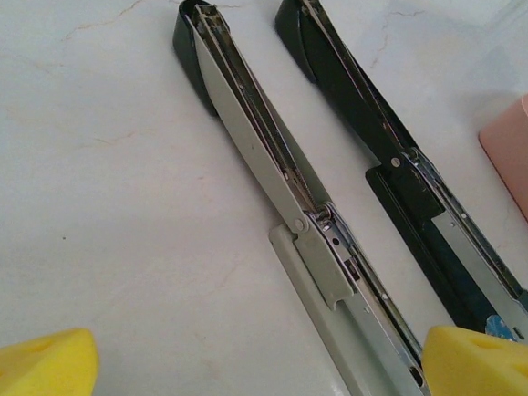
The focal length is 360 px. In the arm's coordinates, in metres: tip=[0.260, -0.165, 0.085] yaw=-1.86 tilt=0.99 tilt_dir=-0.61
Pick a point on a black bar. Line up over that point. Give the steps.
Black bar: at (354, 93)
Spot straight below the gripper: (188, 363)
Offset right in the picture: about 0.089 m
Offset up in the picture: about 0.163 m
Picture right, in the arm's axes = (cos(yaw), sin(yaw)) = (cos(-1.86), sin(-1.86)) = (-0.285, -0.958)
Picture up, in the arm's axes = (-sin(yaw), cos(yaw)) = (0.958, -0.285)
Move = offset right * picture right + offset up * picture up = 0.089 * (-0.285, -0.958) + 0.163 * (0.958, -0.285) = (0.131, -0.132) m
New position = tip + move = (0.260, -0.165) + (0.131, -0.132) = (0.391, -0.297) m
Length of the move = sqrt(0.131^2 + (-0.132)^2) = 0.186 m
Lined up before the move (within 0.02 m)? 0.186 >= 0.02, so no
